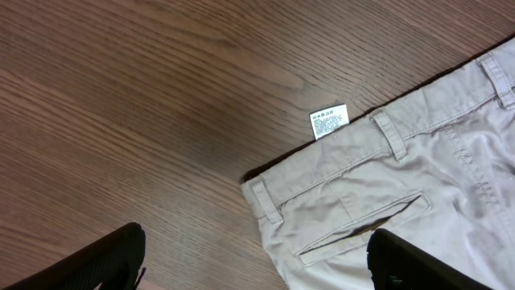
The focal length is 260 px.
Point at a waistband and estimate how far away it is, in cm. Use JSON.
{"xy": [479, 83], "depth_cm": 24.8}
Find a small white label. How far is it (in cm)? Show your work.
Location: (330, 118)
Edge pixels: (312, 126), (348, 115)
Size in pixels = sqrt((348 - 312)^2 + (126 - 115)^2) = 38 px
Physical size ≈ 3.6 cm
Depth = focal length * physical size / size in pixels = 260 * 3.6 / 38 = 24.6 cm
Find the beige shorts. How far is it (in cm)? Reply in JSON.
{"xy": [412, 169], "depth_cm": 26.9}
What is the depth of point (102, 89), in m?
0.256
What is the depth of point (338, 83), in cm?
25.1
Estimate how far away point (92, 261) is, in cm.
6.6
